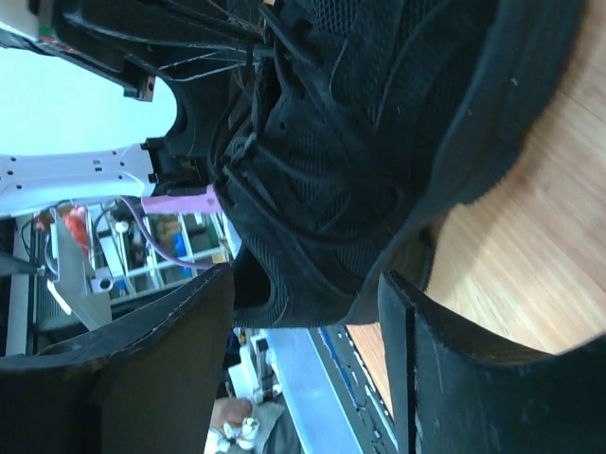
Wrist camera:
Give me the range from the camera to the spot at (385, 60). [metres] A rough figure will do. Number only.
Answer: 0.12
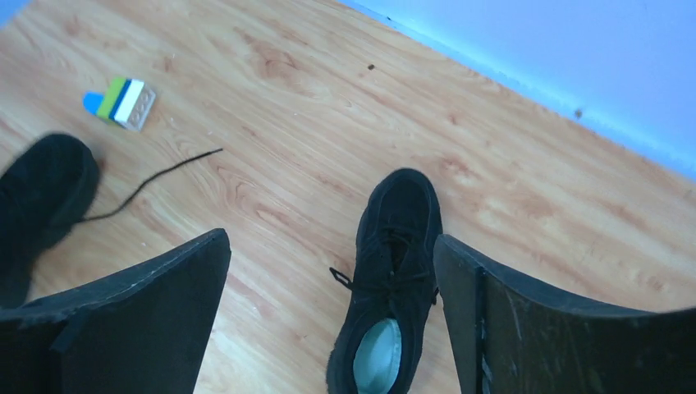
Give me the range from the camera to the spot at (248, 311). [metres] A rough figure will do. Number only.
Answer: 0.43
